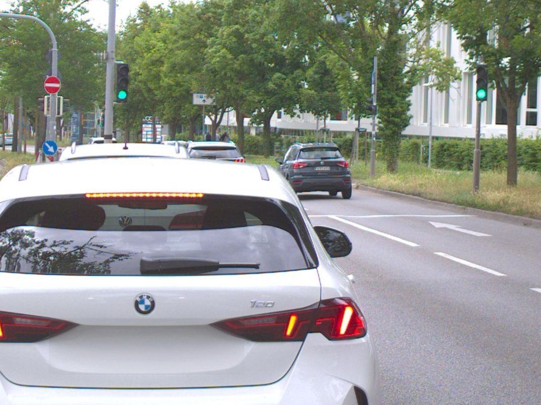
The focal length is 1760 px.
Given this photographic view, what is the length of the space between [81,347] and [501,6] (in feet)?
106

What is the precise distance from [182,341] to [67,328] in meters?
0.41

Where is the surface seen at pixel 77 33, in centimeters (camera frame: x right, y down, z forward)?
(-719, -627, 6499)

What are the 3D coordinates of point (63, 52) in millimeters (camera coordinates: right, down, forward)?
(-7637, -5511, 64519)

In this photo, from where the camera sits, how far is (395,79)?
6520cm

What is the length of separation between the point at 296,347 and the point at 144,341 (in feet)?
1.77

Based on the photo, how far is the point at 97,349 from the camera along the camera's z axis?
20.5 feet

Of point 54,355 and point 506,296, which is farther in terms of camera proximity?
point 506,296

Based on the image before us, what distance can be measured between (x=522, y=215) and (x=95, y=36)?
33.8 m

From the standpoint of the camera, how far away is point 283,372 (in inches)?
246

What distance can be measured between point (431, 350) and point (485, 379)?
179cm

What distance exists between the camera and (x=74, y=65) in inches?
2501

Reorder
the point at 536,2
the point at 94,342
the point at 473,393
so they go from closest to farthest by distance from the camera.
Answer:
the point at 94,342 → the point at 473,393 → the point at 536,2

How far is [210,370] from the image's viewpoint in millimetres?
6270

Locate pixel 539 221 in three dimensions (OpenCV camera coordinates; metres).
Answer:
(5.09, 0.35, 33.60)

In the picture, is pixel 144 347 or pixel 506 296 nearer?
pixel 144 347

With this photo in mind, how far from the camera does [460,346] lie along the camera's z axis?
13.9 m

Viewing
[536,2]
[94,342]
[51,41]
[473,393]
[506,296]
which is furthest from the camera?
[51,41]

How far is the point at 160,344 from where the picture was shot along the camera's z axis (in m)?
6.27

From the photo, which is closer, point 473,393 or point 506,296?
point 473,393

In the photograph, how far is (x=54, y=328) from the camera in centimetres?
614

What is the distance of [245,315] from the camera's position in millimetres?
6193

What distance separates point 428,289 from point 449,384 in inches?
304
